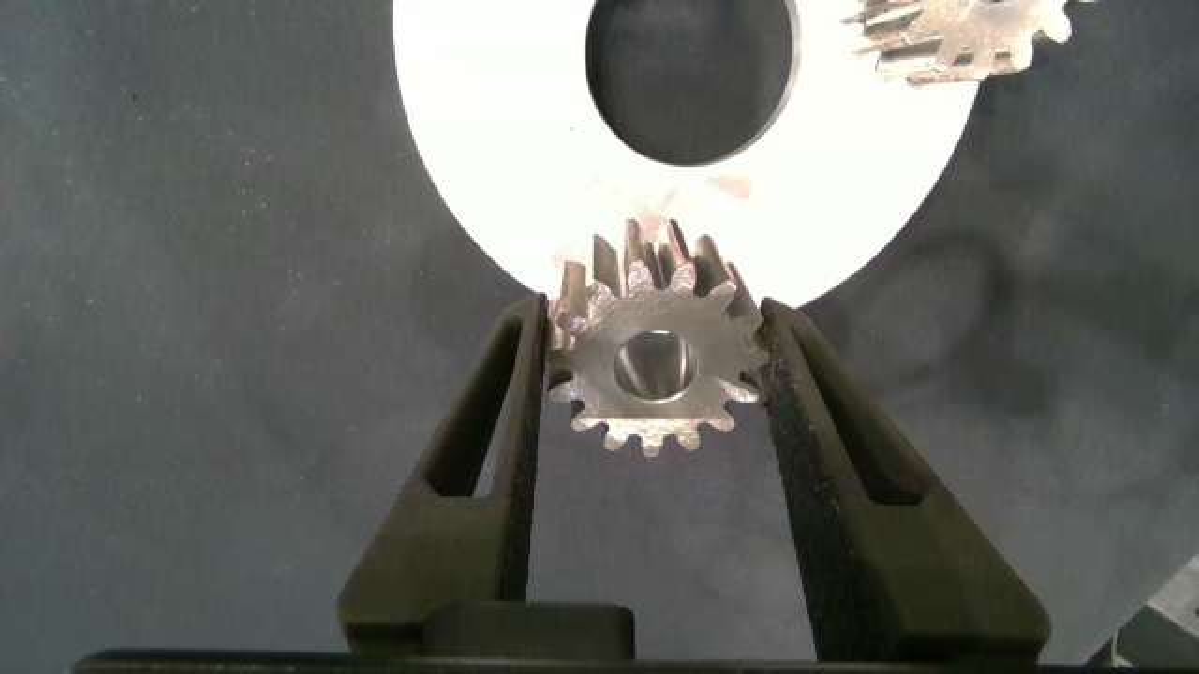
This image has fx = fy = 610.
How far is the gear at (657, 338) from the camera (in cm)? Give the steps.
True size ≈ 3.7 cm
Endpoints: (551, 338), (754, 338)
Apparent size = 754 - 551 = 203 px
Distance from the camera = focal length * true size / apparent size = 610 * 3.7 / 203 = 11.1 cm
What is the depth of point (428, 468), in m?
0.080
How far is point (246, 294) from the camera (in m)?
0.167
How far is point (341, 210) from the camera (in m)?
0.159
